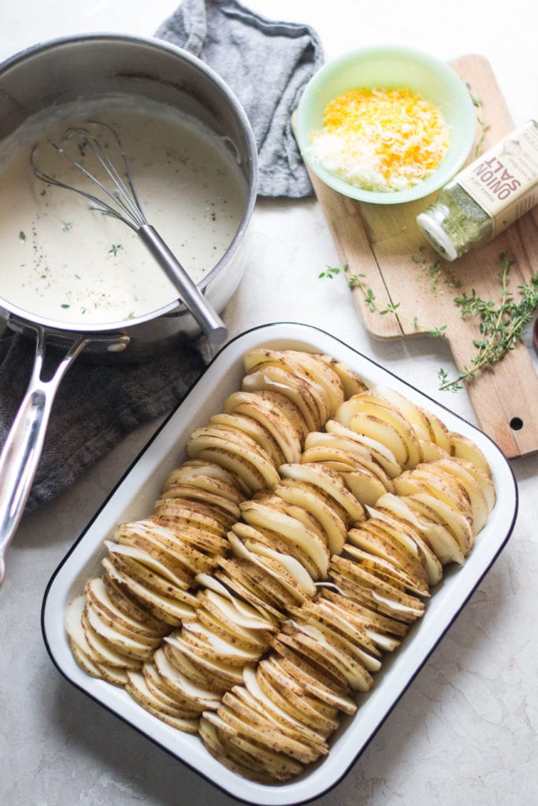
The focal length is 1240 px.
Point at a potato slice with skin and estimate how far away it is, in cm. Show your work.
Position in the image: (262, 731)
Endpoints: (220, 706), (312, 761)
Size in pixels = sqrt((312 - 220)**2 + (761 - 706)**2) = 107 px
True size ~ 7.9 cm
Depth = focal length * true size / size in pixels = 1240 * 7.9 / 107 = 91.6 cm
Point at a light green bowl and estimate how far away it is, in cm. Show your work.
Position in the image: (390, 77)
Endpoints: (302, 97), (475, 123)
Size in pixels = sqrt((475 - 302)**2 + (123 - 97)**2) = 175 px
True size ~ 15.3 cm
Depth = focal length * true size / size in pixels = 1240 * 15.3 / 175 = 108.4 cm
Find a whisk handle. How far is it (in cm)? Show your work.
Position in the image: (185, 286)
Endpoints: (142, 226), (224, 340)
Size in pixels = sqrt((224 - 142)**2 + (340 - 226)**2) = 140 px
True size ~ 10.3 cm
Depth = focal length * true size / size in pixels = 1240 * 10.3 / 140 = 91.2 cm
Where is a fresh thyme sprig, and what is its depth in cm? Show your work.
Position in the image: (372, 301)
Endpoints: (326, 267), (442, 334)
Size in pixels = sqrt((442 - 326)**2 + (334 - 267)**2) = 134 px
True size ~ 11.6 cm
Depth = focal length * true size / size in pixels = 1240 * 11.6 / 134 = 107.3 cm
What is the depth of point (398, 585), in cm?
93.5
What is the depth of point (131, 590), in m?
0.942
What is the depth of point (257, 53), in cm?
111.8
